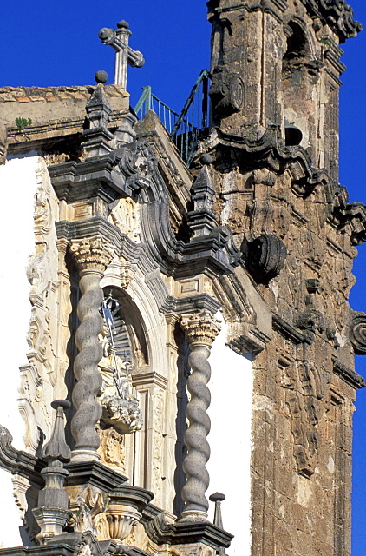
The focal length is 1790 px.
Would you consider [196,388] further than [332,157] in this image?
No

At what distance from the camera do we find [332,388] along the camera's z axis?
21.5 meters

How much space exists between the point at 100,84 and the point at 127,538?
4.31 meters

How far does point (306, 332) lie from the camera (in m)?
20.9

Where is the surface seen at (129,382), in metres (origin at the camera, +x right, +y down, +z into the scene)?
(-0.52, 1.03, 17.59)

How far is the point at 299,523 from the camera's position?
2028cm

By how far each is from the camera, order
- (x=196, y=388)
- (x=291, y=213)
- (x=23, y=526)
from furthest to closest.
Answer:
(x=291, y=213)
(x=196, y=388)
(x=23, y=526)

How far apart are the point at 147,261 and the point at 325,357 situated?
410 centimetres

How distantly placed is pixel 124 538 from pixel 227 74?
23.2 ft

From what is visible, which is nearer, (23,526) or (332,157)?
(23,526)

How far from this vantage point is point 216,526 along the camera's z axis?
1721 centimetres

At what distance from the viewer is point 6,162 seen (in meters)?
16.0

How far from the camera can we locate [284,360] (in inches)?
804

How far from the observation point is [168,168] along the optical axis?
1908 cm

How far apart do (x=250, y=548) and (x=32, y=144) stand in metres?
5.22

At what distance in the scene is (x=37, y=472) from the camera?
1521 centimetres

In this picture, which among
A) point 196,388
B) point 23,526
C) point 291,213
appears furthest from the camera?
point 291,213

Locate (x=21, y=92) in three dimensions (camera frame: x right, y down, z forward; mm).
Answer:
(-1511, -1730, 16726)

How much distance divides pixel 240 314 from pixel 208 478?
241cm

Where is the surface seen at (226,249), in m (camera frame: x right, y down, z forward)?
(0.47, -0.30, 19.04)

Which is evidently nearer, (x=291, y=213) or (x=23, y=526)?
(x=23, y=526)

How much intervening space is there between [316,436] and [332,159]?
13.1ft

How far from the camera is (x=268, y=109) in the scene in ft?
69.2
